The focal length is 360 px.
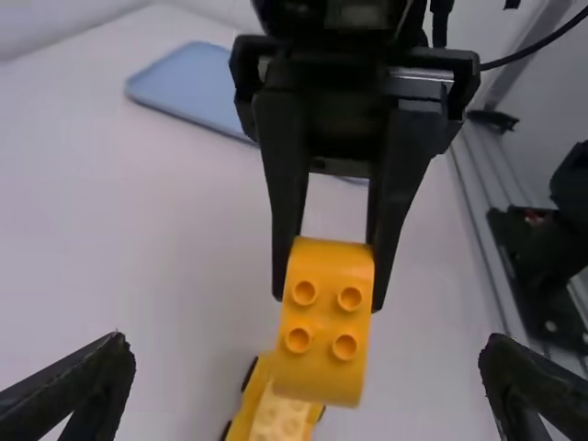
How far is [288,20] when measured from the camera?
14.0 cm

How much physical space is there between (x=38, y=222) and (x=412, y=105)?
0.330 metres

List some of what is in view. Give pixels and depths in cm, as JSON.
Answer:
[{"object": "held block", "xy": [323, 322], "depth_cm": 12.3}]

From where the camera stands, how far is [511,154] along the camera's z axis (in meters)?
0.766

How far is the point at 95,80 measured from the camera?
1.616 feet

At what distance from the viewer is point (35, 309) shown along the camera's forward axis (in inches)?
10.32

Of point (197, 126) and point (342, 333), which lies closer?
point (342, 333)

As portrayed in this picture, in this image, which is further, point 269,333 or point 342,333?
point 269,333

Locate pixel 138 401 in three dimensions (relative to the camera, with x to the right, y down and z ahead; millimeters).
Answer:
(-112, 121, 242)

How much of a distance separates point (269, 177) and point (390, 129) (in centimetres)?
4.8

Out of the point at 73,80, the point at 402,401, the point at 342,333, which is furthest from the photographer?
the point at 73,80

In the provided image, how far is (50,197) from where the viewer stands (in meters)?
0.336

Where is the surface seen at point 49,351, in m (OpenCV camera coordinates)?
(-0.175, 0.088, 0.246)

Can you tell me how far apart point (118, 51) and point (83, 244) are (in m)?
0.404

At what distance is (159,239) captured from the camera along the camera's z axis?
341 mm

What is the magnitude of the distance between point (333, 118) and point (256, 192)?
291 millimetres

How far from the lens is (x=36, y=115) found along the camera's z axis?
408 millimetres

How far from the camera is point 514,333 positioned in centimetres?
38.3
